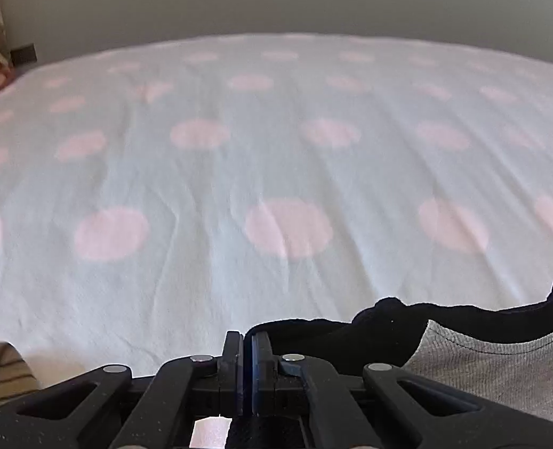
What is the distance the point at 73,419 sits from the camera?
63 mm

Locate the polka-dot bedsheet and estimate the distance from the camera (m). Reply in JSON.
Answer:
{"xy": [247, 167], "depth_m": 0.390}

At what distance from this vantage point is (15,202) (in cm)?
35.6

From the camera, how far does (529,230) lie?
33.3 cm

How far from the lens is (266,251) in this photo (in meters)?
0.301

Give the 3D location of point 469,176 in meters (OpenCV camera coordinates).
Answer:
(0.210, -0.055, 0.397)

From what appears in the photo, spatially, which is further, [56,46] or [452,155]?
[56,46]

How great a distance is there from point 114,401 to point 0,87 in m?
1.865

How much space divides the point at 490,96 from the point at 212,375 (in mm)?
703

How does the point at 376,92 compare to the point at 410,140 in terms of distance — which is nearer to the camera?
the point at 410,140

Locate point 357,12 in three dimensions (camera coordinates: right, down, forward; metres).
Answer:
(0.355, -0.910, 1.512)

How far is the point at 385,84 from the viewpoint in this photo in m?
0.600

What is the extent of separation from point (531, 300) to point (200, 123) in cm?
40.0

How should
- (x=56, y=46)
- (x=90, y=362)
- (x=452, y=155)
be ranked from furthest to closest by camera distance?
(x=56, y=46), (x=452, y=155), (x=90, y=362)

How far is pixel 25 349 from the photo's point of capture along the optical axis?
0.738ft

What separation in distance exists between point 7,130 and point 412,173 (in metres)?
0.579

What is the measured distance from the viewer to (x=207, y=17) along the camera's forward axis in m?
1.480

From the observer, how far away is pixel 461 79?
26.22 inches
